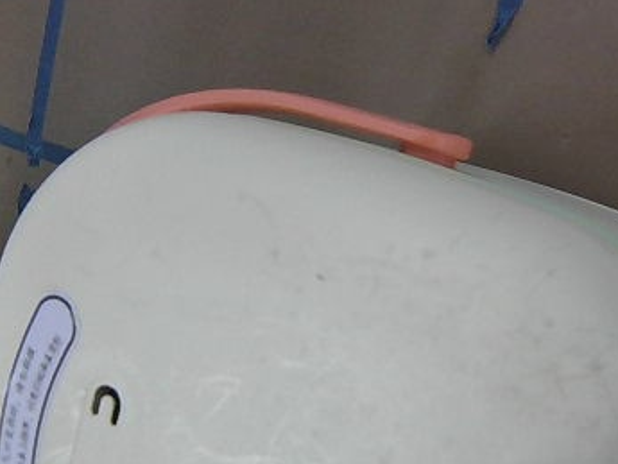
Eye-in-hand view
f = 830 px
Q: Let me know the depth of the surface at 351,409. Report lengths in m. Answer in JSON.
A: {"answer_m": 0.164}
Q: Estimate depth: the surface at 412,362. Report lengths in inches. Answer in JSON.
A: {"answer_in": 6.2}
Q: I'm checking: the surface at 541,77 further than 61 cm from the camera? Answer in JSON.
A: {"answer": false}
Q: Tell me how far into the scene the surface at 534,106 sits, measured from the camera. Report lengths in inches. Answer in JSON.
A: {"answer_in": 13.0}
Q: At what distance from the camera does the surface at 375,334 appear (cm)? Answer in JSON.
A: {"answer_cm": 16.2}
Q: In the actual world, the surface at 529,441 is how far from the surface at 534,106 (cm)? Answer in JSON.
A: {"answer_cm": 21.0}
